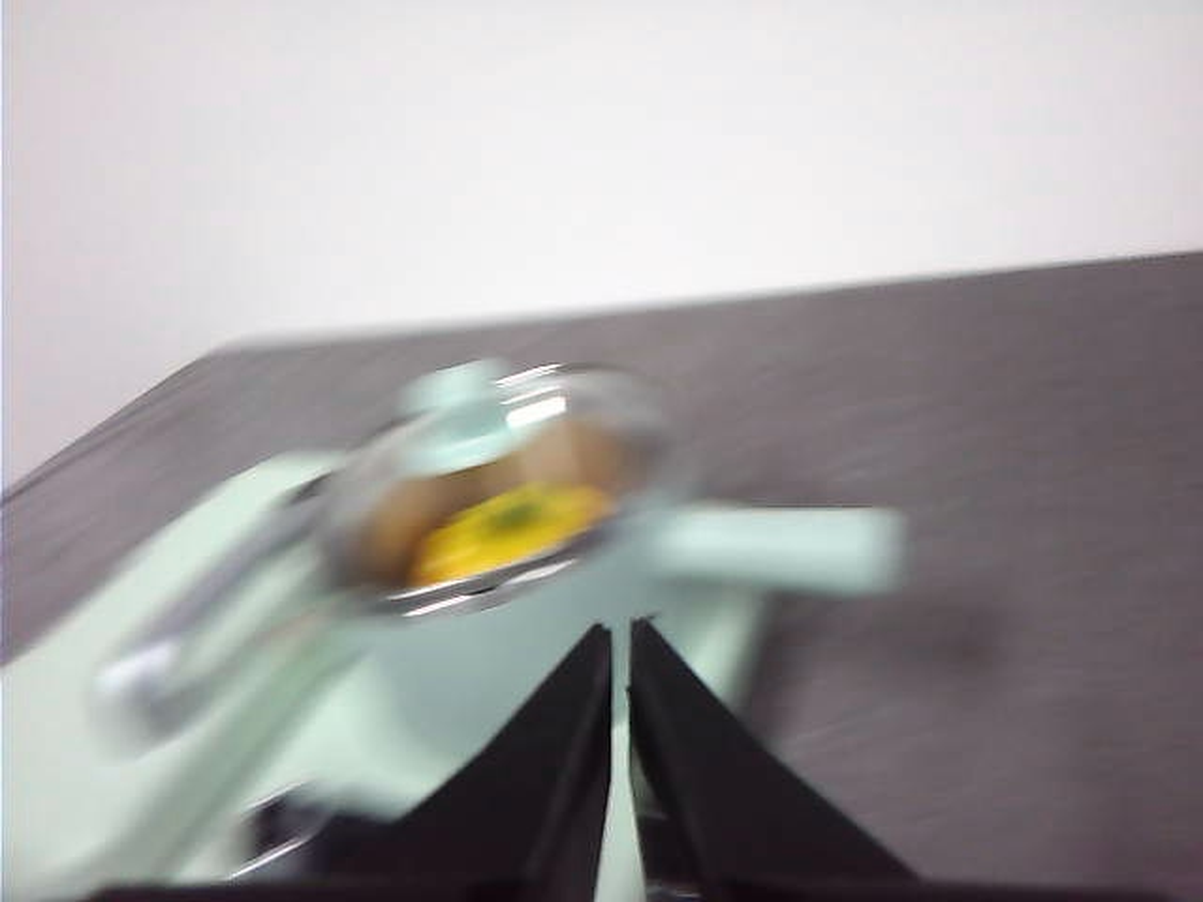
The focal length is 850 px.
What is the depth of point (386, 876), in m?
0.067
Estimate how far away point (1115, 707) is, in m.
0.349
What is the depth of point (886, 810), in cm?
33.7
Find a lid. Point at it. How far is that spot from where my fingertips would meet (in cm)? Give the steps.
Where the fingertips would meet: pixel (623, 651), depth ~ 12.3 cm
Lid: pixel (453, 525), depth ~ 39.5 cm
Forward = object depth - fingertip depth = 39.5 - 12.3 = 27.2 cm
Right of the fingertips ~ -7.7 cm
Down from the fingertips ~ 0.6 cm
Total distance = sqrt(forward**2 + right**2 + down**2) = sqrt(27.2**2 + (-7.7)**2 + 0.6**2) = 28.3 cm
